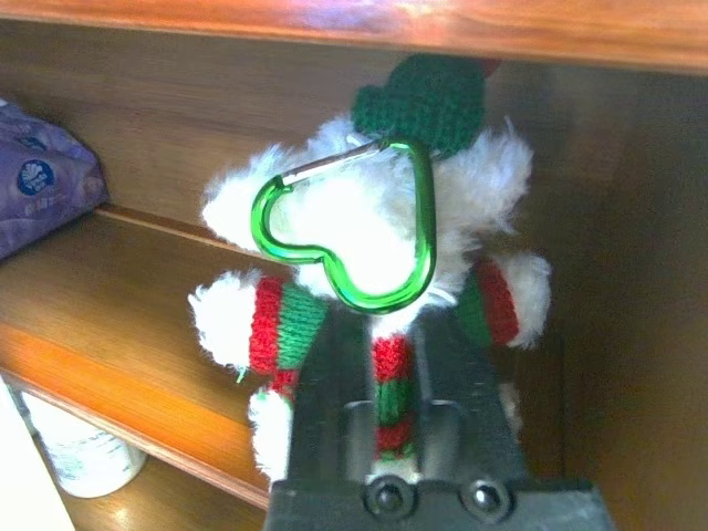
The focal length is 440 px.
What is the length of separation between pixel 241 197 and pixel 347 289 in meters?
0.03

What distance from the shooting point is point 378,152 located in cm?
8.9

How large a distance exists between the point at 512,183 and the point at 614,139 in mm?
139

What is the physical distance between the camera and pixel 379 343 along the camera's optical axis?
0.09m

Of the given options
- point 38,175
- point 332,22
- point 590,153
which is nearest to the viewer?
point 332,22

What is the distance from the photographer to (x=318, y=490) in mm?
56

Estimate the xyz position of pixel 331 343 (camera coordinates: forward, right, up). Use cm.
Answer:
(8.7, -0.3, -1.6)

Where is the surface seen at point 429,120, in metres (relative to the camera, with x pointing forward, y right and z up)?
(0.089, 0.017, 0.030)

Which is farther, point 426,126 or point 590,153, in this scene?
point 590,153

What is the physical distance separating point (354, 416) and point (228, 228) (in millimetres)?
54

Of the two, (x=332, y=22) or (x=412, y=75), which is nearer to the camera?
(x=332, y=22)

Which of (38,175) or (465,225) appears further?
(38,175)

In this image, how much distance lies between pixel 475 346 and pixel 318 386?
0.03 m

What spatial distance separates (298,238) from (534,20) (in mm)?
58

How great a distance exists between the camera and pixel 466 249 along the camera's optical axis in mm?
98

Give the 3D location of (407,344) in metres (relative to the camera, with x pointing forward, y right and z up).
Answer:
(0.091, 0.013, -0.017)

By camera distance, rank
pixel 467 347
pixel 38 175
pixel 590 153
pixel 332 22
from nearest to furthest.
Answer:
1. pixel 332 22
2. pixel 467 347
3. pixel 590 153
4. pixel 38 175

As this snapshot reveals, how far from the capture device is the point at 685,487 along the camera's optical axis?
0.09 m

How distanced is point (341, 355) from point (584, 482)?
43mm

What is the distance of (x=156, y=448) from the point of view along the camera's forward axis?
7.48 inches

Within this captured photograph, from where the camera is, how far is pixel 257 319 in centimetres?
9.7

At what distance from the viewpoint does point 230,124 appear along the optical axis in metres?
0.28

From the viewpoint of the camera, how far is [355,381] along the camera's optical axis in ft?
0.25
